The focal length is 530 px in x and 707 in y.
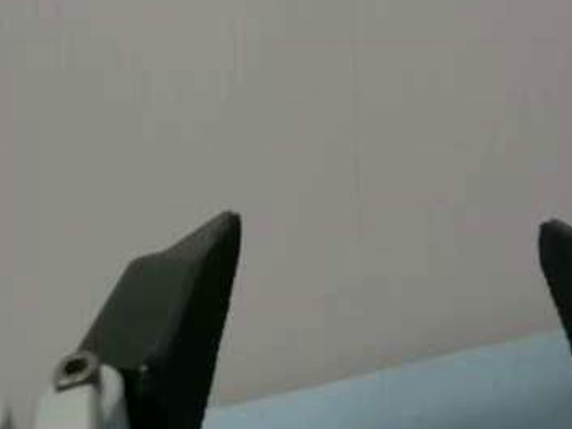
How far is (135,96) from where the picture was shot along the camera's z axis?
55.1 centimetres

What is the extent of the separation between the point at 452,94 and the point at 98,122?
15.69 inches

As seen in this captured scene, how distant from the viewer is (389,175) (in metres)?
0.61

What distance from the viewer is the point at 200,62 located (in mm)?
547

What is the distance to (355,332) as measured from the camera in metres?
0.60

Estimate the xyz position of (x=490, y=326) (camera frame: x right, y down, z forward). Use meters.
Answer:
(0.264, 0.108, 0.650)

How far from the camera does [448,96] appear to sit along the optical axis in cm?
62.6

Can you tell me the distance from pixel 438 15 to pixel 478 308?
0.904ft

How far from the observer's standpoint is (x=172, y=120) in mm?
552

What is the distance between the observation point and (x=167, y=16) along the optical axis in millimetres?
544

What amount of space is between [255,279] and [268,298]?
21mm

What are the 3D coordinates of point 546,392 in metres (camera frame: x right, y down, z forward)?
(0.261, 0.133, 0.494)

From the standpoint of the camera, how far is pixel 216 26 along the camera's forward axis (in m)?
0.55

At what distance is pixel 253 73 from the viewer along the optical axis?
0.56 metres

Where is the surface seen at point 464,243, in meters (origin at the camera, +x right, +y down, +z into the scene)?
(0.223, 0.027, 0.635)

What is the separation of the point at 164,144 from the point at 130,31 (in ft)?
0.29

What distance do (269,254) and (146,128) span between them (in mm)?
156

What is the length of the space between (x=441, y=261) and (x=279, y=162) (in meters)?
0.22
